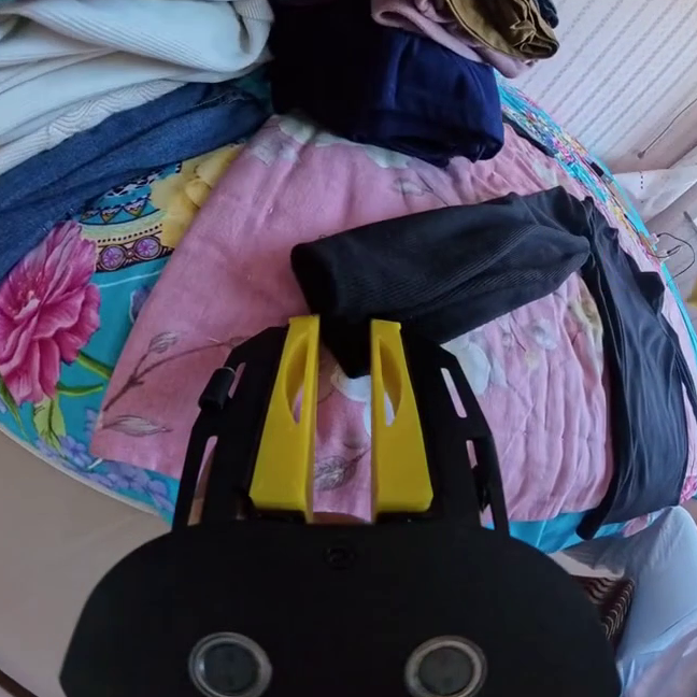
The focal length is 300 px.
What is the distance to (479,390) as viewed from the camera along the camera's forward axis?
31.9 centimetres

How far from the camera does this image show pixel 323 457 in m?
0.245

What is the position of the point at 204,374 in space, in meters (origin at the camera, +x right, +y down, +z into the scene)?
(-0.114, 0.023, 0.226)

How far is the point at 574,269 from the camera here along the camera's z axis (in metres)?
0.504

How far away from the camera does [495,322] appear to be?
37.0cm

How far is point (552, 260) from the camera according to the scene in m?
0.456

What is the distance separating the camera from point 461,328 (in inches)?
12.51

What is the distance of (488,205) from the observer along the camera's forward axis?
0.410m

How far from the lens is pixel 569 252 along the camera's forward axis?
50.4 cm

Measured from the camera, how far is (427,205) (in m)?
0.393
